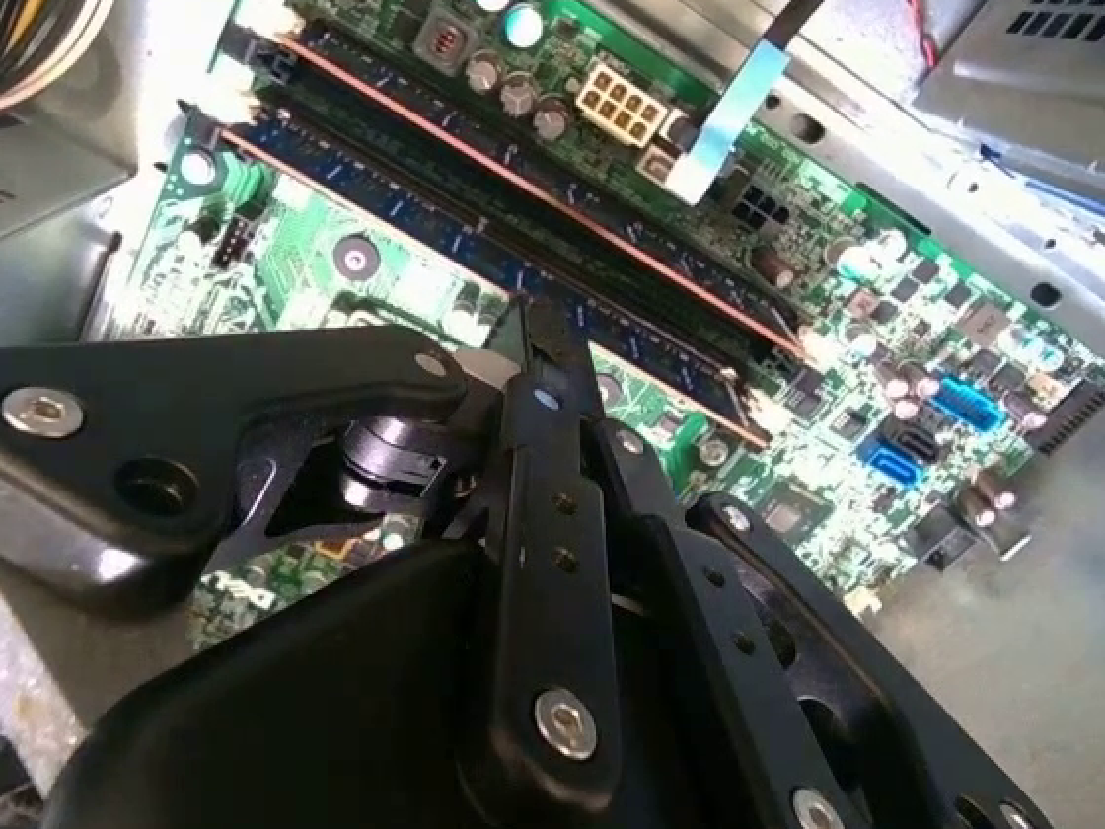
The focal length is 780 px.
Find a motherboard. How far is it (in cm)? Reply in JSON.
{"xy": [423, 85], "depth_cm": 17.4}
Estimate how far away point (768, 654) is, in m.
0.083
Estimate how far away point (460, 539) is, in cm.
9.0
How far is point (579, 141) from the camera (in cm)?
18.4
